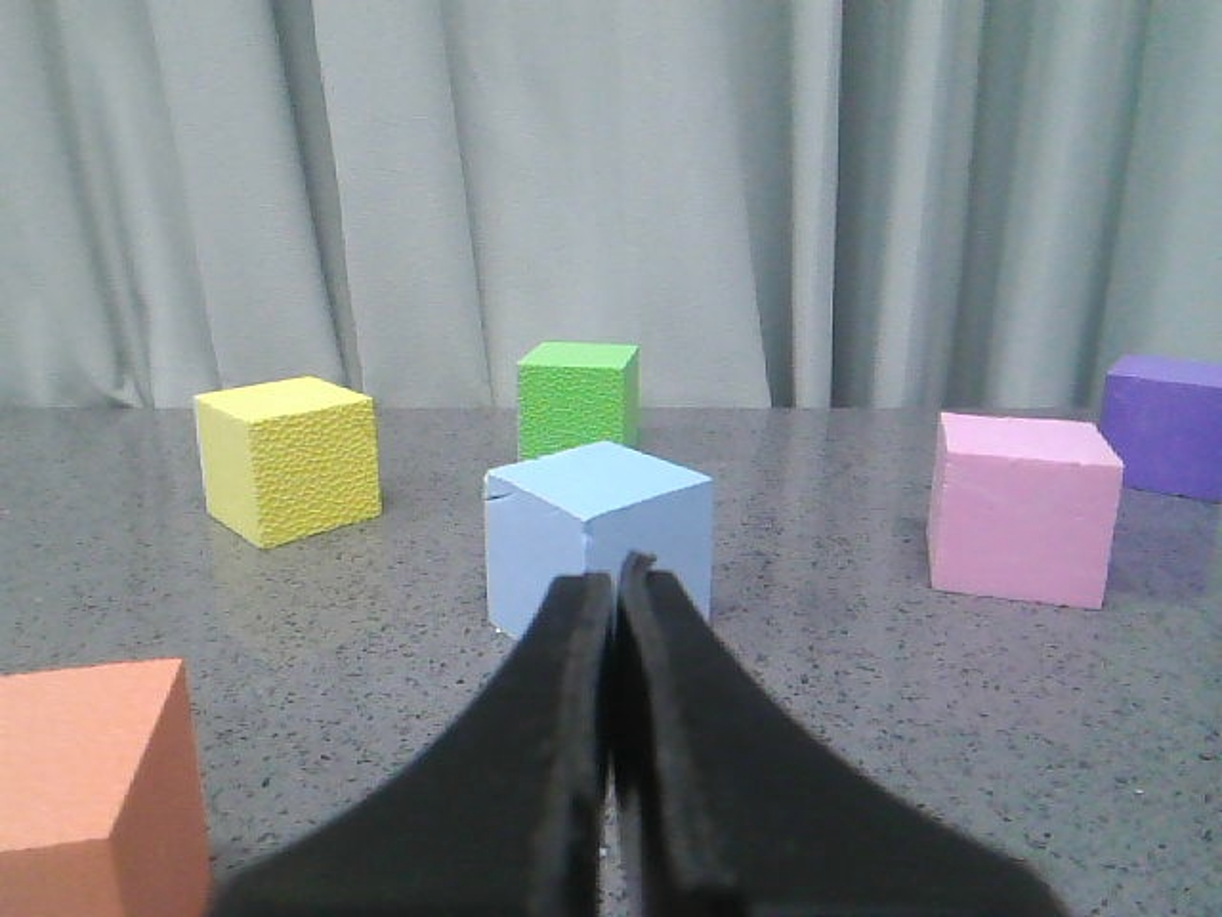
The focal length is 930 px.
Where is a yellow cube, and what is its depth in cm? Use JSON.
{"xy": [287, 447], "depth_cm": 41.8}
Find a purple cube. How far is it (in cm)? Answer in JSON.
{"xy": [1159, 421], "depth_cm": 48.4}
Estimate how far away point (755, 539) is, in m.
0.430
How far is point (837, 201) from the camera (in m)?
0.650
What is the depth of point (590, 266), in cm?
64.0
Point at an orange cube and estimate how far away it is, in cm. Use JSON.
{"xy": [104, 831], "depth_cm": 16.0}
